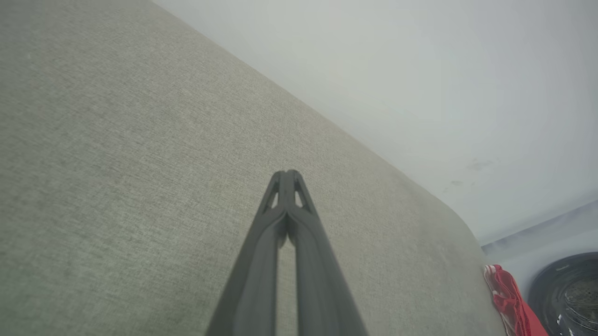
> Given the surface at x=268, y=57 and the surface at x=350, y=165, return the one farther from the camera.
surface at x=268, y=57
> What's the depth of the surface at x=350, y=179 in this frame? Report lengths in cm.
36
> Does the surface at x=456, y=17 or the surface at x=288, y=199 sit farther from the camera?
surface at x=456, y=17
